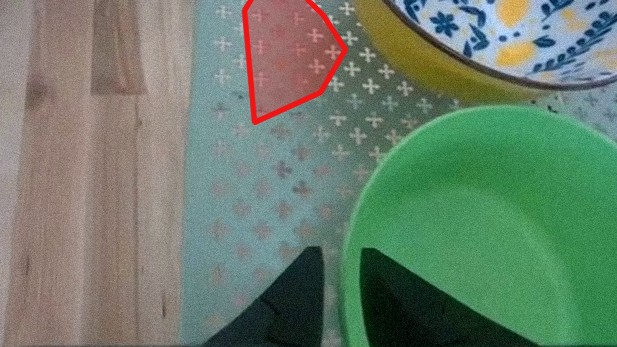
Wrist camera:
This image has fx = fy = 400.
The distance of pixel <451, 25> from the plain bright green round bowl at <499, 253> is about 4.1 in.
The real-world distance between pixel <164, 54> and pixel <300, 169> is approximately 8.4 in.
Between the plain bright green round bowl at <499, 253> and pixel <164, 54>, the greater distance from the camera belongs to pixel <164, 54>.
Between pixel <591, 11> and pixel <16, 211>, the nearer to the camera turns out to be pixel <591, 11>.
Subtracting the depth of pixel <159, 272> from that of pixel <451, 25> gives -3.0 in.
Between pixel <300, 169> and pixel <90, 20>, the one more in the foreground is pixel <300, 169>.
